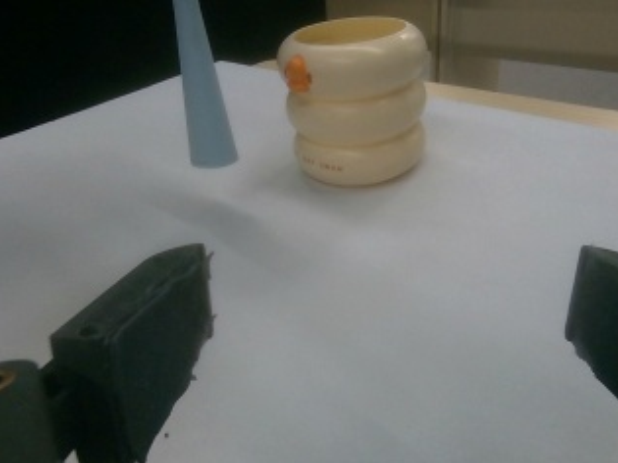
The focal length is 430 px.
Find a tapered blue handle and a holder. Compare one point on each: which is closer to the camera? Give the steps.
Tapered blue handle: at (203, 93), depth ≈ 24.9 cm
Holder: at (356, 97), depth ≈ 27.5 cm
Comparison: 24.9 < 27.5
Answer: tapered blue handle
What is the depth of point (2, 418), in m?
0.050
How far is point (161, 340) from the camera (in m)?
0.070
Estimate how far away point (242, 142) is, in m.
0.398
